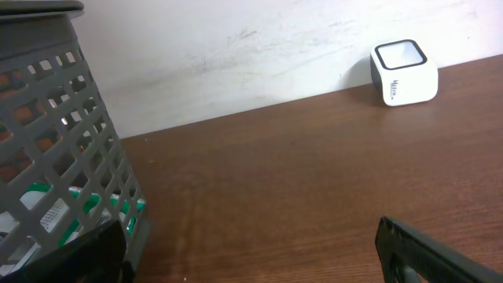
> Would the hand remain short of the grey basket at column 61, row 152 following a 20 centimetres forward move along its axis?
nope
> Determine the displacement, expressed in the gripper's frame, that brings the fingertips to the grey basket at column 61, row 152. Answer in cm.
left: 15.9 centimetres; down: 2.8 centimetres; forward: 11.5 centimetres
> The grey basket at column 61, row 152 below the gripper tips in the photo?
nope
